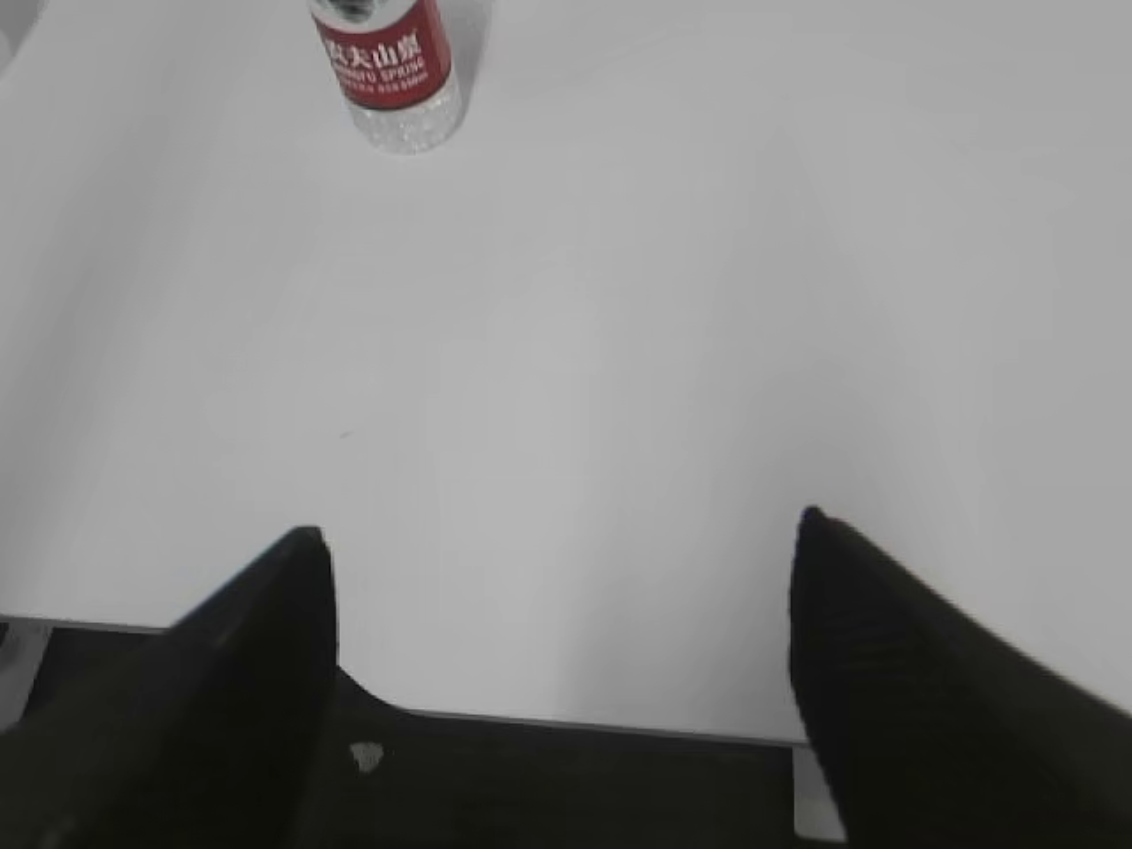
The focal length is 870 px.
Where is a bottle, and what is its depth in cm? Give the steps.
Location: (386, 45)
Endpoints: (341, 83), (449, 51)
Size in the image = sqrt((449 - 341)**2 + (83 - 51)**2) = 113 px
Real size ~ 6.2 cm
Distance = focal length * real size / size in the image = 870 * 6.2 / 113 = 47.7 cm
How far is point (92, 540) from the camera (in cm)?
40.4
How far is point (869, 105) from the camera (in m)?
0.49
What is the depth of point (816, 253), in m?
0.45
